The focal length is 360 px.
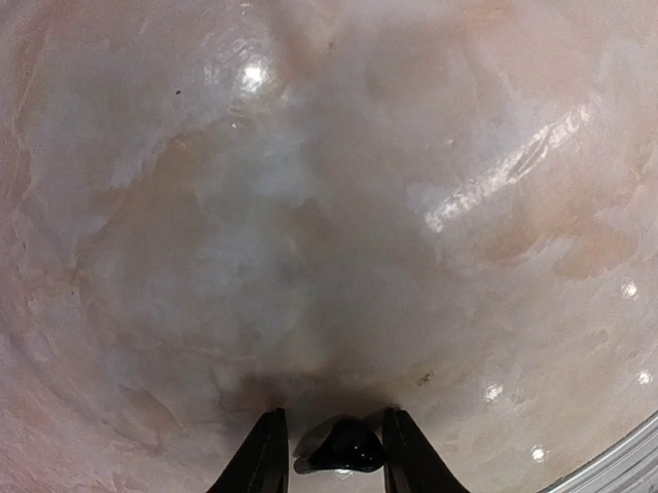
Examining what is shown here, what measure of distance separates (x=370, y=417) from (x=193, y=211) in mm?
71

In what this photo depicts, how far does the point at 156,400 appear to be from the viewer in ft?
0.302

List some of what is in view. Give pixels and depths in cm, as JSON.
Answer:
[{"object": "black earbud", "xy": [344, 447], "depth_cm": 8.8}]

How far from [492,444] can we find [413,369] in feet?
0.164

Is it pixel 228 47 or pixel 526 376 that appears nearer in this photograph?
pixel 228 47

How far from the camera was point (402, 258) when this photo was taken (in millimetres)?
75

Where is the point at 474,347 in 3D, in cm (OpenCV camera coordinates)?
(3.6, 2.5, 8.4)

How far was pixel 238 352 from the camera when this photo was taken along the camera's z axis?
0.277 feet

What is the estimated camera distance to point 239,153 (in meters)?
0.067

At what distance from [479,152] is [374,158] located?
0.070 ft

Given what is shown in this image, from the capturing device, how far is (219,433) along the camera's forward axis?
9.7cm

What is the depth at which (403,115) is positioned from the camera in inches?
2.53

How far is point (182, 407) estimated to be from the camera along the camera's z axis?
0.093 m

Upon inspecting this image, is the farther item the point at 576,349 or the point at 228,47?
the point at 576,349

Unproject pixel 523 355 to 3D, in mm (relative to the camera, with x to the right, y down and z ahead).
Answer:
(52, 29, 86)

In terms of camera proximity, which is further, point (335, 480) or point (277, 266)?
point (335, 480)

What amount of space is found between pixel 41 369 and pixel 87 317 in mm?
40

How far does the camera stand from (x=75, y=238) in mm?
73
